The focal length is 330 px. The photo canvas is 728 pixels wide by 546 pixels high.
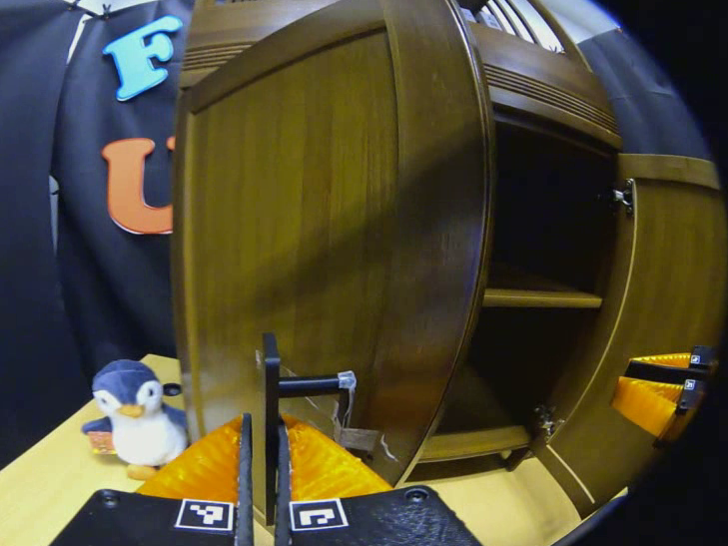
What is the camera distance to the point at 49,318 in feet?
1.711

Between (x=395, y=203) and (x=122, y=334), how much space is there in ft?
3.243

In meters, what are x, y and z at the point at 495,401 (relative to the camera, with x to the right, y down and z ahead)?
(0.271, 0.266, 0.535)

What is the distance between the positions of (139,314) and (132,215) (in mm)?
336

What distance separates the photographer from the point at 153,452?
1.024 ft

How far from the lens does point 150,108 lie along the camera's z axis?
609 mm

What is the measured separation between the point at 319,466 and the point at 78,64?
1.166 m

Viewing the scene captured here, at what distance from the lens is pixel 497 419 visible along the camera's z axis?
474 mm

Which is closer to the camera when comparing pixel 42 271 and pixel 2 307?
pixel 2 307

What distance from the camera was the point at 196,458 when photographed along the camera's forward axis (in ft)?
0.256

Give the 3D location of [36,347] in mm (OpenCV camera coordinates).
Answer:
(-812, 229, 470)

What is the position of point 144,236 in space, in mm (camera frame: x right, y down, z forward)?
(-569, -117, 691)

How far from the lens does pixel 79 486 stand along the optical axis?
0.212 m

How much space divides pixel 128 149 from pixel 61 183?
23.6 centimetres

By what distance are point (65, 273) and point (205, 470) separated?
3.126 ft

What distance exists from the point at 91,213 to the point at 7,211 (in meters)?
0.256

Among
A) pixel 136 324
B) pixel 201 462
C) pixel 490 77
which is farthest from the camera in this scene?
pixel 136 324

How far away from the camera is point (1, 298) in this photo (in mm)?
370

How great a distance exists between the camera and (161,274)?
0.729 m

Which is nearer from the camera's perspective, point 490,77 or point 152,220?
point 490,77

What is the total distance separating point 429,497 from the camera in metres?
0.065

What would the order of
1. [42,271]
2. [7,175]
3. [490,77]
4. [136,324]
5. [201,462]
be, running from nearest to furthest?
[201,462] < [490,77] < [7,175] < [42,271] < [136,324]

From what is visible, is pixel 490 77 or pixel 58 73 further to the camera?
pixel 58 73
